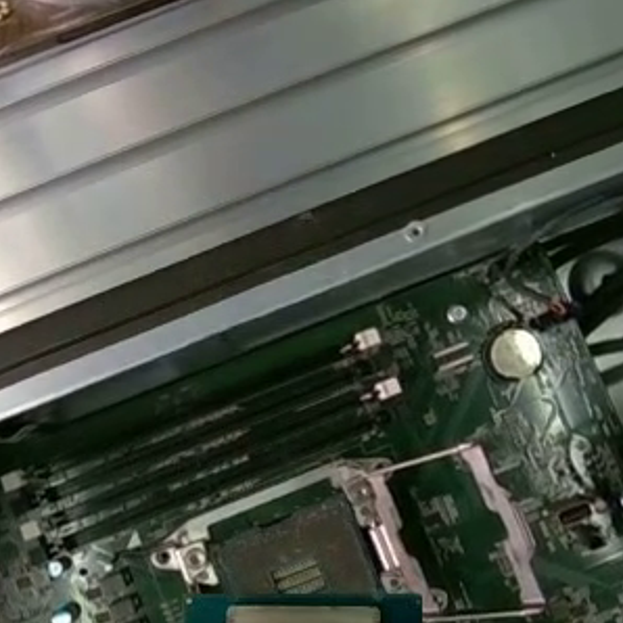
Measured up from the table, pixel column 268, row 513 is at 1 in.
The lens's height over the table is 14 in.
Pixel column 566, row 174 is 7 in above the table.
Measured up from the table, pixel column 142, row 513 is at 1 in.
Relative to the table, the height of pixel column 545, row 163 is 7 in.
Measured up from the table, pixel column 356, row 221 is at 7 in.
